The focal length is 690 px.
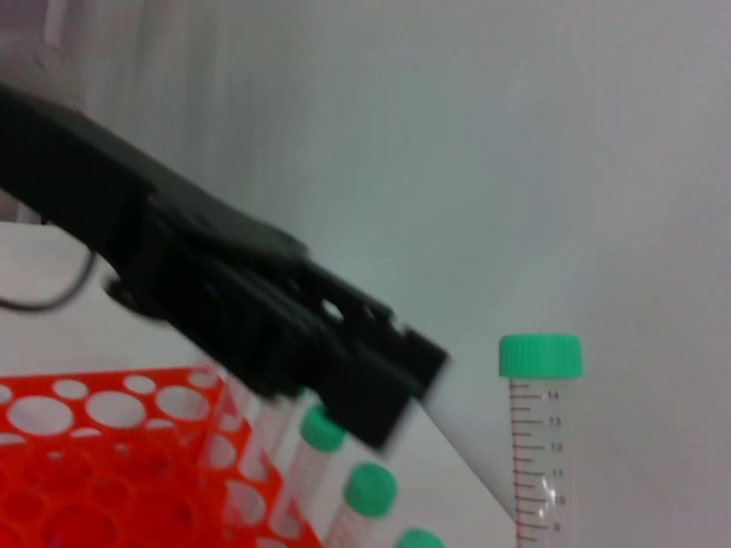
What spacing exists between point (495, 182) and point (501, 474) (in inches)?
8.67

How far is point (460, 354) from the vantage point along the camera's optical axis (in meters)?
0.554

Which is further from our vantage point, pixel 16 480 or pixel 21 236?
pixel 21 236

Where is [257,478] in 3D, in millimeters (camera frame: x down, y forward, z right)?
(101, 346, -58)

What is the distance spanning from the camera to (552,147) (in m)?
0.486

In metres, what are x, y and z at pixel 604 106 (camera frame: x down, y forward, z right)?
(-0.111, 0.455, 0.151)

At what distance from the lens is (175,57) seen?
0.985 m

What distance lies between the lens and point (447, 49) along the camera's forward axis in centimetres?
56.6

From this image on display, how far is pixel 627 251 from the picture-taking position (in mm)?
440

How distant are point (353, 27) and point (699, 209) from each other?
38.6 centimetres

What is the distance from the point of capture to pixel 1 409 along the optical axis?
0.345m

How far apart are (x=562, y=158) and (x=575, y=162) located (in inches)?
0.45

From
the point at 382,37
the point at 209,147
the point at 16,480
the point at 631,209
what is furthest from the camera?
the point at 209,147

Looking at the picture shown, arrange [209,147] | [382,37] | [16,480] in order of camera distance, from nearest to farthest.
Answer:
[16,480] < [382,37] < [209,147]

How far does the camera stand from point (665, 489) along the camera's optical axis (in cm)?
42.0

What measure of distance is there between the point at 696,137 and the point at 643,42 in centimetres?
7.5

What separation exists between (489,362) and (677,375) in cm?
14.8

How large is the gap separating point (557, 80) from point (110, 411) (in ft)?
1.176

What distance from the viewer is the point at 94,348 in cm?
48.8

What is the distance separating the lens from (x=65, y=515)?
310mm

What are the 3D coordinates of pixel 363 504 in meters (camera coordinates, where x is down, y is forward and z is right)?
(0.089, 0.271, -0.004)

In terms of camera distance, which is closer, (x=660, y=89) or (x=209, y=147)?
(x=660, y=89)

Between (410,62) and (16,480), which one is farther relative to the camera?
(410,62)
